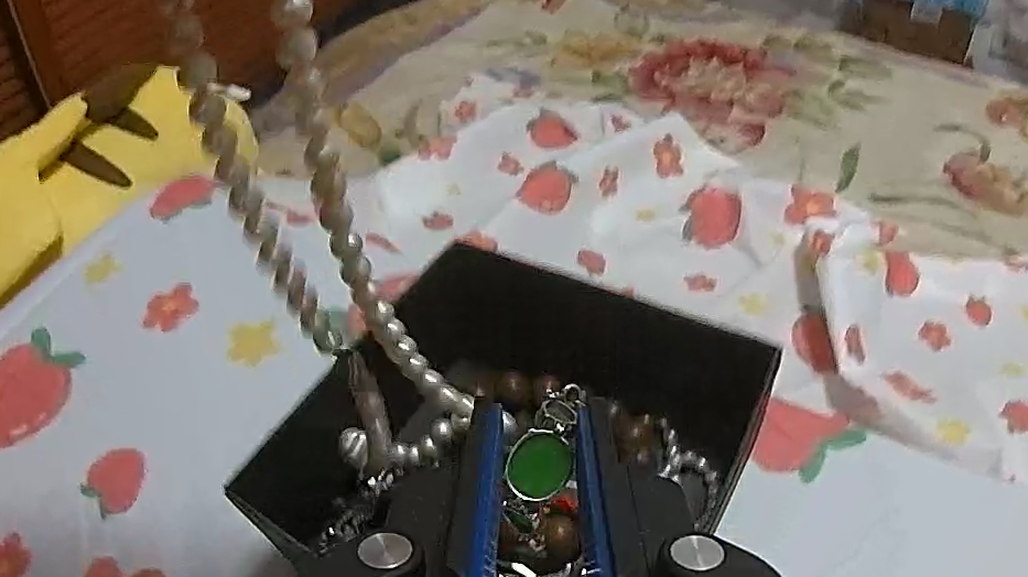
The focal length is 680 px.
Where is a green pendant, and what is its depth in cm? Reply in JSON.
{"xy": [539, 463], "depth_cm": 12.5}
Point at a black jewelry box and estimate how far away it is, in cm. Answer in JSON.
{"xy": [477, 308], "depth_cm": 26.3}
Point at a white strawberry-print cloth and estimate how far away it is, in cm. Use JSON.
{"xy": [55, 477], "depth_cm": 24.5}
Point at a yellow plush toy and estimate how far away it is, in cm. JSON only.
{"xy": [49, 184], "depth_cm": 56.1}
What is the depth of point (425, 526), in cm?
8.7
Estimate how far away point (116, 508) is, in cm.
23.5
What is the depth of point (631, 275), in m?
0.70
